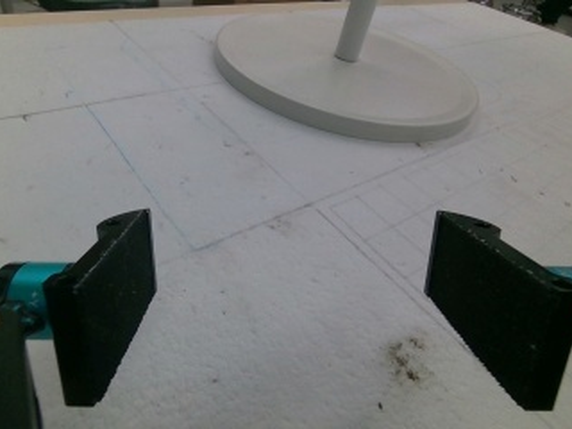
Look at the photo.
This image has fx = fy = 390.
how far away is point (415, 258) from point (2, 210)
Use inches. 7.0 inches
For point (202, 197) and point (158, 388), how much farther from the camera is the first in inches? 2.6 inches
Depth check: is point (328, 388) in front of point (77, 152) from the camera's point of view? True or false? True
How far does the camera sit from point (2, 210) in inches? 5.9 inches
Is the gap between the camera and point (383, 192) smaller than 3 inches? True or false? False
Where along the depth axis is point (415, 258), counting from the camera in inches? 7.0 inches
